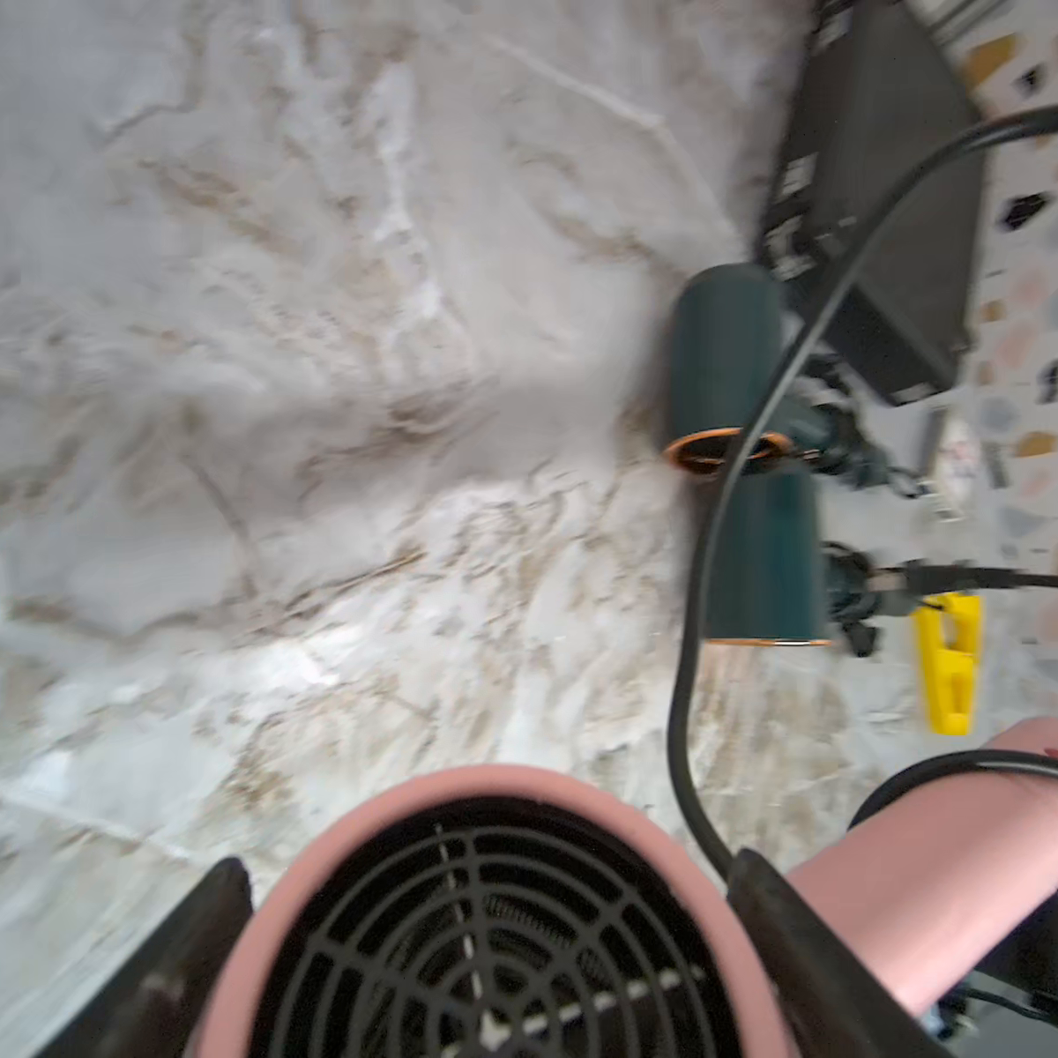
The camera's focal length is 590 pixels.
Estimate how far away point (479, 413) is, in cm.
34.8
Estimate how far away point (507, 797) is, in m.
0.078
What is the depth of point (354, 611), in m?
0.305
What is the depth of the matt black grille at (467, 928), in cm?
7.0
